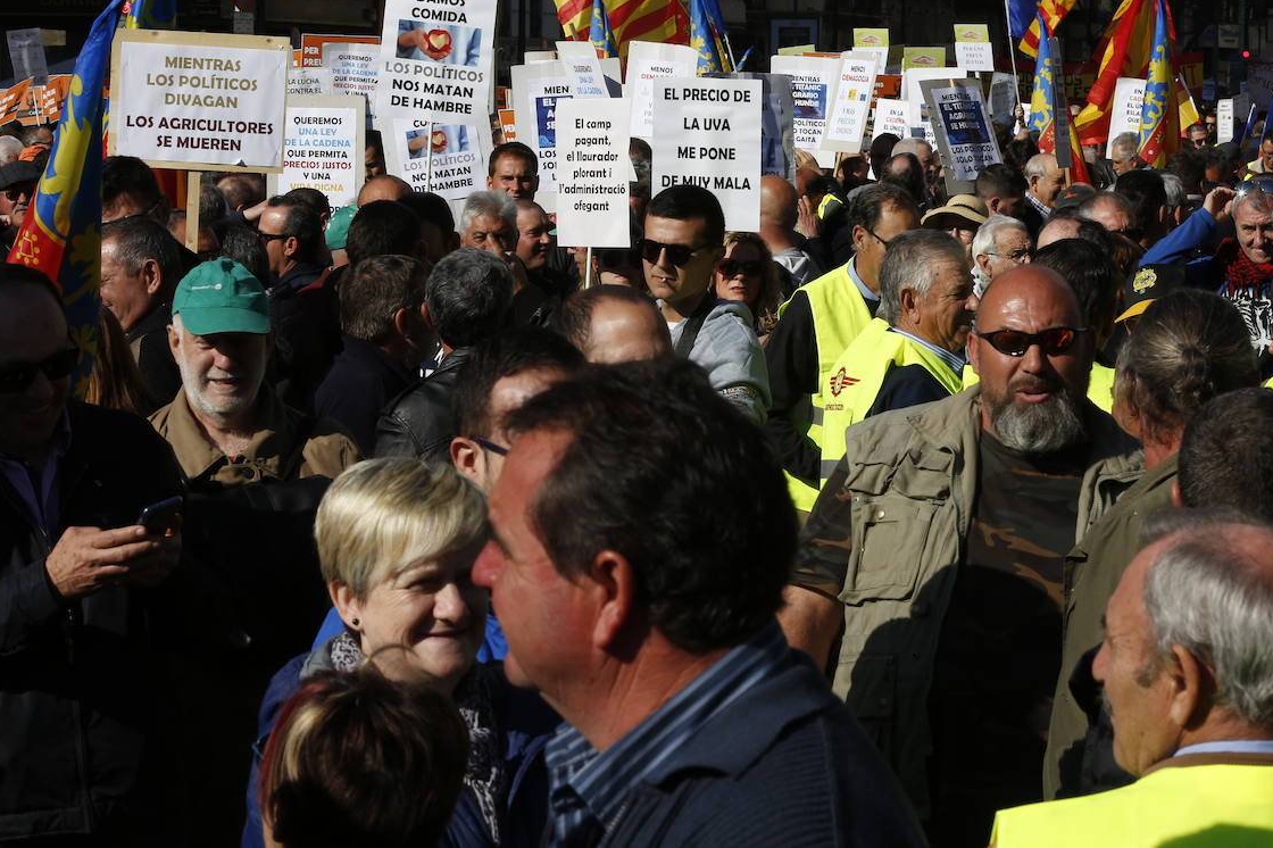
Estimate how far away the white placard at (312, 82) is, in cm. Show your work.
Endpoints: (287, 81), (332, 81)
True span ~ 35.4 cm
Span in pixels = 332 - 287 = 45 px
Focal length ~ 2040 px
Distance from the camera = focal length * true span / span in pixels = 2040 * 35.4 / 45 = 1604.8 cm
